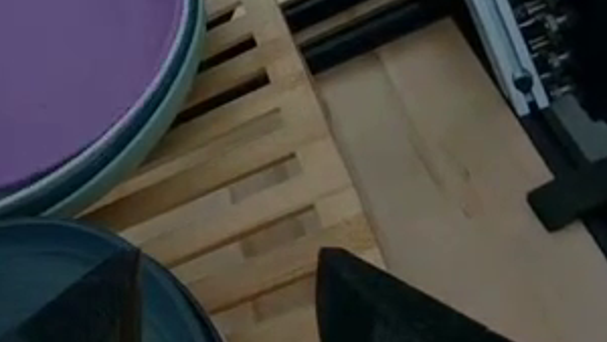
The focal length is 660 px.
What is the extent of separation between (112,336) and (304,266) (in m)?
0.167

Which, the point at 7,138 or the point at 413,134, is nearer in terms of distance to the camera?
the point at 7,138

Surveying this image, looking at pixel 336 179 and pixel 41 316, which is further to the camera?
pixel 336 179

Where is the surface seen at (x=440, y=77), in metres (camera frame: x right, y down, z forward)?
(0.093, -0.066, 0.486)

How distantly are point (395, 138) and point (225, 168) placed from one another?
216mm

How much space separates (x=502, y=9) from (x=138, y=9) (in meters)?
0.241

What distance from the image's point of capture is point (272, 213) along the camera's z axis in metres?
0.254

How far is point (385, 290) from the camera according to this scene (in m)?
0.092

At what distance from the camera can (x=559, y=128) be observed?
0.433 metres

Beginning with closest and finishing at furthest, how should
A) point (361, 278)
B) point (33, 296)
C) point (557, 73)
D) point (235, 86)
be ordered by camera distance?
point (361, 278)
point (33, 296)
point (235, 86)
point (557, 73)

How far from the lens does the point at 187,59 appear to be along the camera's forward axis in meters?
0.271

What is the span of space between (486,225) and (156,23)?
235 mm

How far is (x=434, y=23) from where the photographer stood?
51.4 centimetres

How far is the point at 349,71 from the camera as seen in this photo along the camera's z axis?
515mm

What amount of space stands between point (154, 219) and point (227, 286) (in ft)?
0.179

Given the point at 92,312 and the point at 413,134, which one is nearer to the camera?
the point at 92,312

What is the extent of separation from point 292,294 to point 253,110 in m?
0.091

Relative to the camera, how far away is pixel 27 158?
0.254m

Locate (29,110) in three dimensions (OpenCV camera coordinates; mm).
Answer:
(-121, -27, 275)

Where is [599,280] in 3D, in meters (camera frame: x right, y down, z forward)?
(0.153, 0.057, 0.377)

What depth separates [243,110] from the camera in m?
0.291

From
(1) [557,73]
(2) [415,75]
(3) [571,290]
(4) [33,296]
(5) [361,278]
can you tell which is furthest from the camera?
(1) [557,73]

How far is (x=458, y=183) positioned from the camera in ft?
1.429
